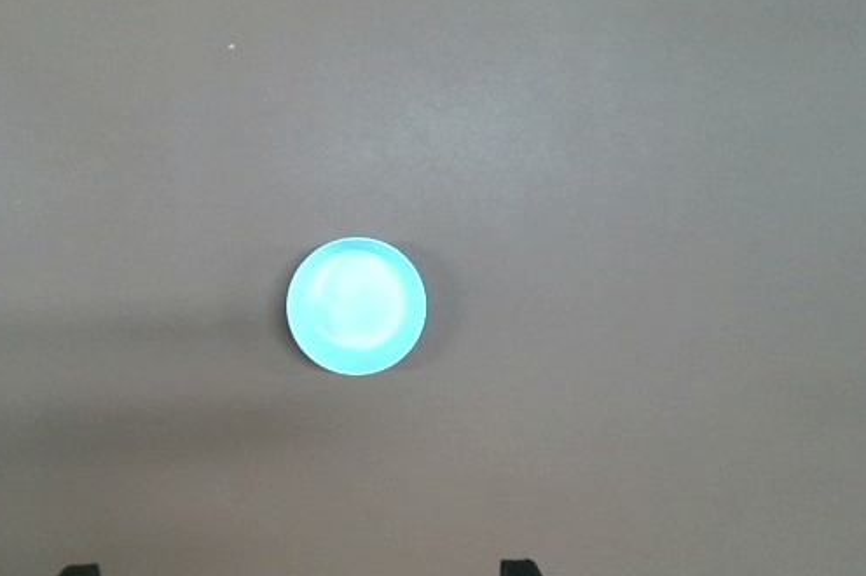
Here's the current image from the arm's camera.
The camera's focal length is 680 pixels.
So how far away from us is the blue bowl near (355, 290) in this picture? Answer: 59.9 centimeters
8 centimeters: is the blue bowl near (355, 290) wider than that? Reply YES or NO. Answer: YES
